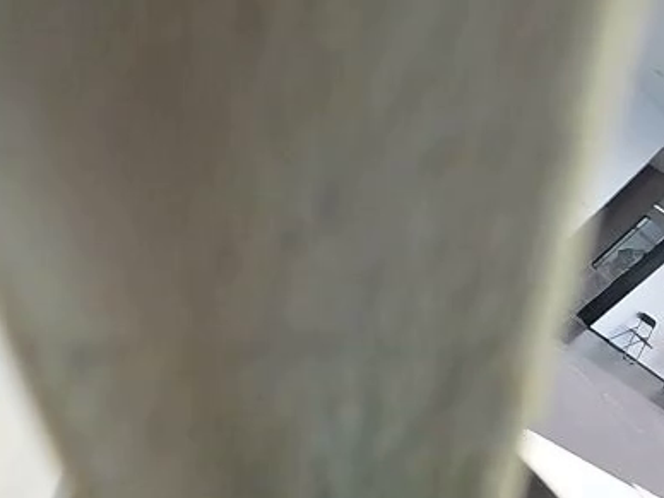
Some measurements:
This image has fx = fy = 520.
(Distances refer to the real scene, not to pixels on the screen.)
The direct distance between the point at 492,124 and the point at 534,238 works out to 0.010 meters.
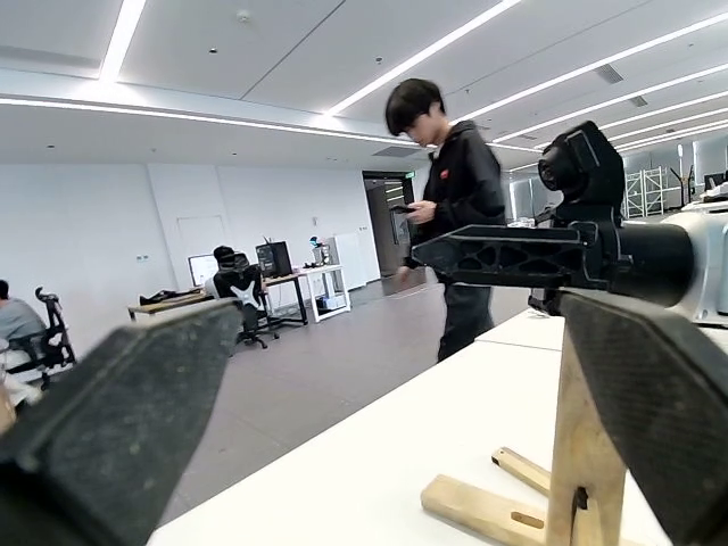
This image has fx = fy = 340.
The direct distance between the point at 654,267 and the point at 408,516 works out to 0.323 meters.
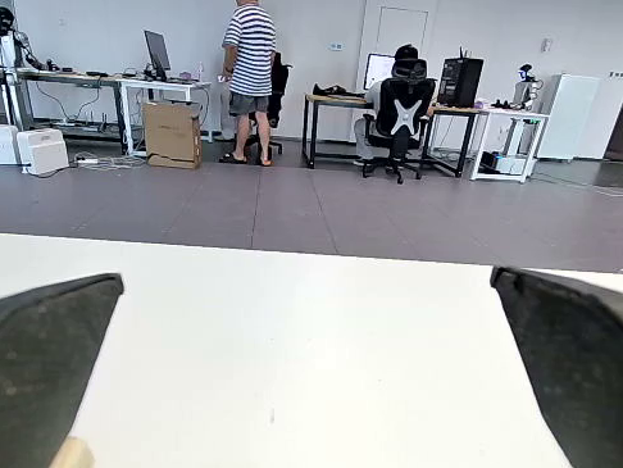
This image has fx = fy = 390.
The direct distance between the point at 414,263 and the point at 296,341 works out to 0.170 meters.
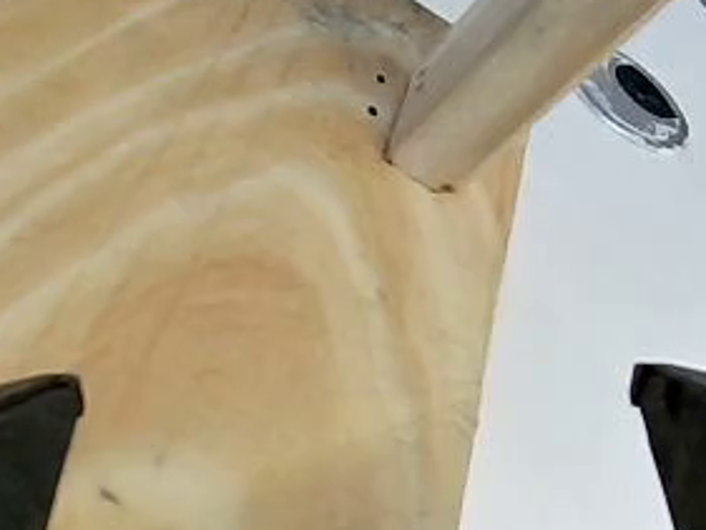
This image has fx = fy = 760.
The direct distance between the point at 202,342 and the point at 355,259 works out to 0.036 meters.
